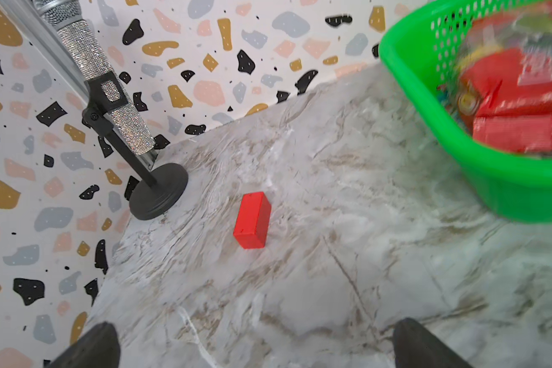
I need to move sideways to line up with the red block @ <255, 206>, and the move is 0.1 centimetres to the right.
